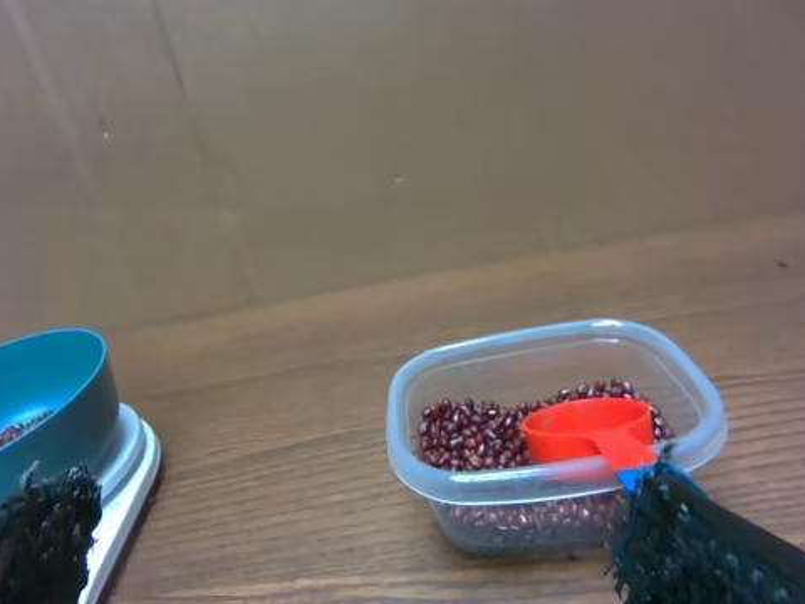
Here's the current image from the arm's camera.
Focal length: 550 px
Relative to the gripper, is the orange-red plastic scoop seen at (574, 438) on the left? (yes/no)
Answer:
no
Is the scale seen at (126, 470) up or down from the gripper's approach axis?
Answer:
down
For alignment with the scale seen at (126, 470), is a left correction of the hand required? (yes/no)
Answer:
yes
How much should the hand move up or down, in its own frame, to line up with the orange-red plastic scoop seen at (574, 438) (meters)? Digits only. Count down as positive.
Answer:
0.095
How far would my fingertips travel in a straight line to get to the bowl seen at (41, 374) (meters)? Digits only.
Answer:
0.421
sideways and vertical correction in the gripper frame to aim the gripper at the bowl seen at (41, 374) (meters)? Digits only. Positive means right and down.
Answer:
[-0.259, 0.160]
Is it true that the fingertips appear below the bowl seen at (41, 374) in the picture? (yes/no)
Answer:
yes
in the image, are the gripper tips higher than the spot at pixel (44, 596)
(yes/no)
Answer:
yes
